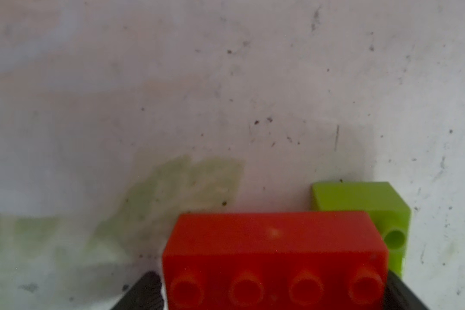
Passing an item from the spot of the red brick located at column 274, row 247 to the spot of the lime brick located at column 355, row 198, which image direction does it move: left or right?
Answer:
right
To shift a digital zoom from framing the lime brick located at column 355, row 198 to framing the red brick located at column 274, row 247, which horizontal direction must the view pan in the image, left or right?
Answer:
left
